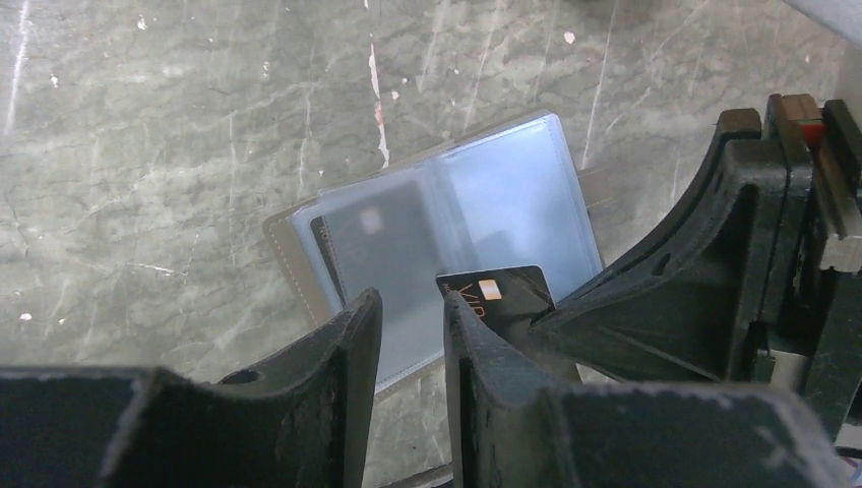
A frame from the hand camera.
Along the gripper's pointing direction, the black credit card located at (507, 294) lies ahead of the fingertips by 30 mm.
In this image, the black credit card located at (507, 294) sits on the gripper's right.
